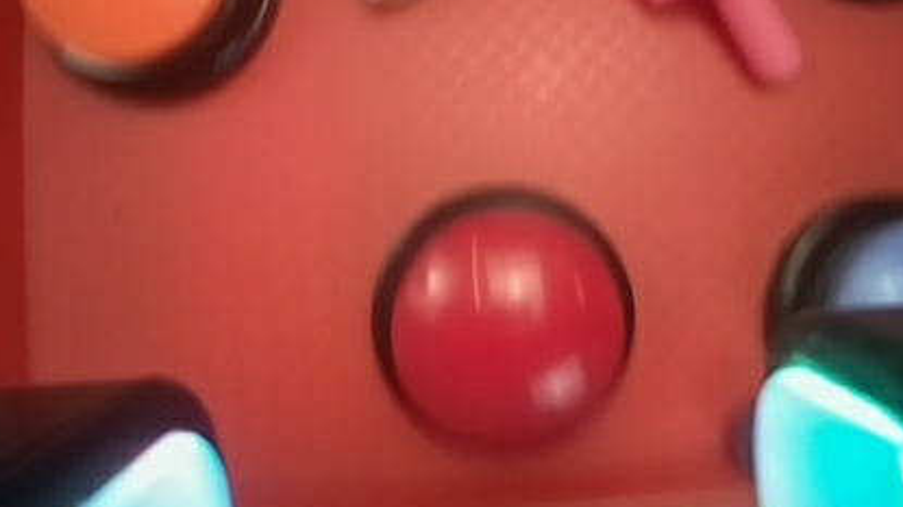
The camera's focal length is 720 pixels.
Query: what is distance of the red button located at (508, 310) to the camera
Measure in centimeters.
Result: approximately 21.9 cm
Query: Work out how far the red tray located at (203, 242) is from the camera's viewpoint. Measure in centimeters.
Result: approximately 24.7 cm
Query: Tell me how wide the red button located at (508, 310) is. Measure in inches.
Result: approximately 3.0 in
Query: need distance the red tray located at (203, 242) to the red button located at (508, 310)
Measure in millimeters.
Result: approximately 111 mm
